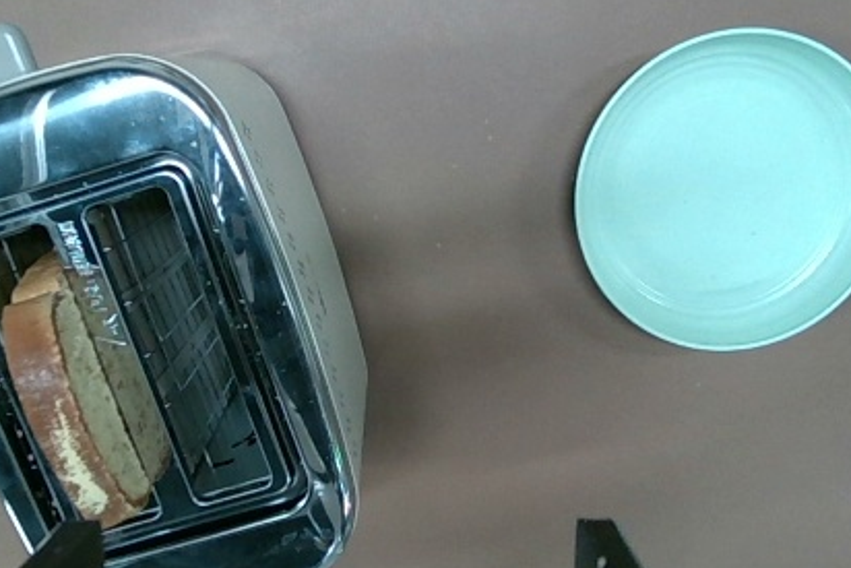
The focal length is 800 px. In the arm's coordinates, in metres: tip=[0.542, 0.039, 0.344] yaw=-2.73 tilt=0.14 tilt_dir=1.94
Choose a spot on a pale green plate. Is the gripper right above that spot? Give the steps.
Pale green plate: at (738, 188)
Going straight down, the gripper lands at: (380, 203)
Gap right in the picture ~ 0.228 m
Gap up in the picture ~ 0.006 m
Picture right, in the arm's axes = (cos(yaw), sin(yaw)) = (cos(-2.73), sin(-2.73)) = (-0.916, -0.400)
Picture up, in the arm's axes = (-sin(yaw), cos(yaw)) = (0.400, -0.916)
Move = gap right * picture right + gap up * picture up = 0.228 * (-0.916, -0.400) + 0.006 * (0.400, -0.916) = (-0.206, -0.097) m
New position = tip + move = (0.542, 0.039) + (-0.206, -0.097) = (0.336, -0.058) m
Length of the move = sqrt((-0.206)**2 + (-0.097)**2) = 0.228 m
Lined up (within 0.02 m)? 0.228 >= 0.02, so no
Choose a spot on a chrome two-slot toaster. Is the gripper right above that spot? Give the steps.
Chrome two-slot toaster: at (160, 172)
Going straight down, the gripper lands at: (380, 203)
Gap right in the picture ~ -0.081 m
Gap up in the picture ~ 0.051 m
Picture right, in the arm's axes = (cos(yaw), sin(yaw)) = (cos(-2.73), sin(-2.73)) = (-0.916, -0.400)
Picture up, in the arm's axes = (-sin(yaw), cos(yaw)) = (0.400, -0.916)
Move = gap right * picture right + gap up * picture up = -0.081 * (-0.916, -0.400) + 0.051 * (0.400, -0.916) = (0.095, -0.014) m
New position = tip + move = (0.542, 0.039) + (0.095, -0.014) = (0.637, 0.025) m
Length of the move = sqrt(0.095**2 + (-0.014)**2) = 0.096 m
Lined up (within 0.02 m)? 0.096 >= 0.02, so no
